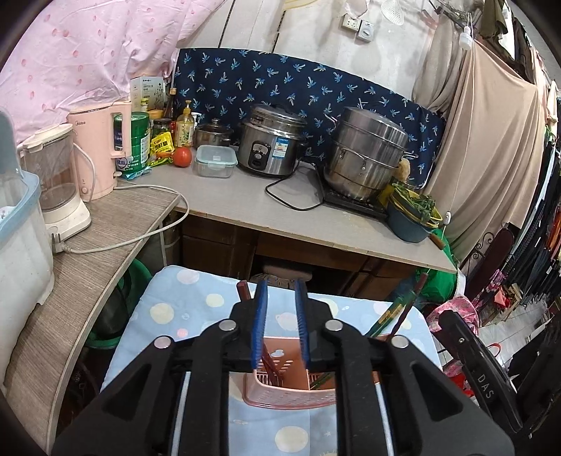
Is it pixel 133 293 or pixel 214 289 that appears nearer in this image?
pixel 214 289

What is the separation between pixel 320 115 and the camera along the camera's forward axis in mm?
927

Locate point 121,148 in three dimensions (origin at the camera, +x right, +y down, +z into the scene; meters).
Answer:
(-0.447, -0.223, 0.454)

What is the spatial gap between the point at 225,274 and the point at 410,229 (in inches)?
29.34

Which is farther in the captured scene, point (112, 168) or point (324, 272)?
point (324, 272)

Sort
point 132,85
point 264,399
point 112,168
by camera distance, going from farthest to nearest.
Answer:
point 132,85
point 112,168
point 264,399

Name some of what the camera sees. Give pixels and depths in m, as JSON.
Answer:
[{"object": "steel rice cooker", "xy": [270, 140], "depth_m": 0.730}, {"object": "pink basket", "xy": [281, 393], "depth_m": 0.180}, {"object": "stacked steamer pot", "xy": [368, 154], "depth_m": 0.666}, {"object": "dark red chopstick", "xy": [243, 292], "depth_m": 0.177}]

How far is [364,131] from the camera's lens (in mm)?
636

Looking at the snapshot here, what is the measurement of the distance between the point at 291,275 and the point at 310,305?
42.35 inches

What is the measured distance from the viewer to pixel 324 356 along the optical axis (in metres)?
0.066

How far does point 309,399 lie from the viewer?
20.4 centimetres

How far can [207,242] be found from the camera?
2.489ft

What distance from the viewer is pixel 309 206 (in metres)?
0.732

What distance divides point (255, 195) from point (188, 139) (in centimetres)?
44.5

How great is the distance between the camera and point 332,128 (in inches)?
38.22

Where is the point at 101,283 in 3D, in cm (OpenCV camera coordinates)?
(-30.4, 9.5, 26.1)

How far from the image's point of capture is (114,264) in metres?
0.303

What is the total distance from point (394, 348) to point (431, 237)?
1.013 m
